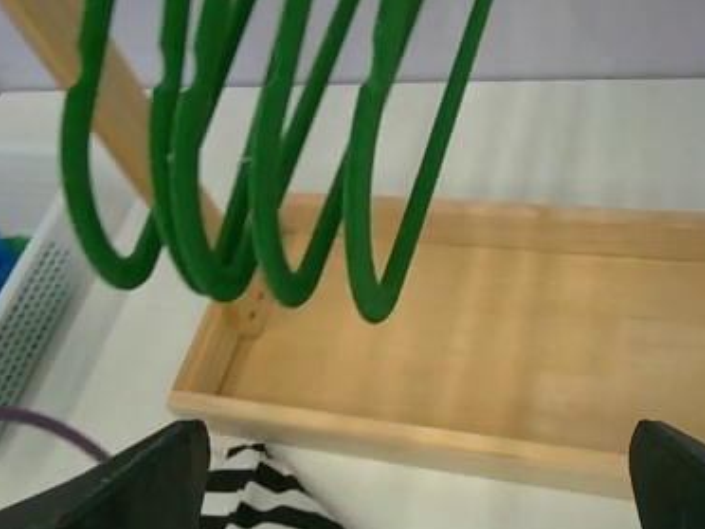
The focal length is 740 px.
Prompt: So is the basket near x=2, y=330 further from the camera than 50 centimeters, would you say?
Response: Yes

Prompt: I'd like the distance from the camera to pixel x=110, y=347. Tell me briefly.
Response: That's 75.0 centimeters.

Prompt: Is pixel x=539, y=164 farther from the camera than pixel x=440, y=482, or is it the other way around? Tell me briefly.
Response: Looks like pixel x=539, y=164.

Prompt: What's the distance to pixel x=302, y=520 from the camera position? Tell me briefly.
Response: 54.9 centimeters, roughly.

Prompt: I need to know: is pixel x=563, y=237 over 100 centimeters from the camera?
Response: No

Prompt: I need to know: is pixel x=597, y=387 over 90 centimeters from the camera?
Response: No

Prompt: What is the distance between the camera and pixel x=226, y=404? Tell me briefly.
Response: The camera is 61.0 centimeters from pixel x=226, y=404.

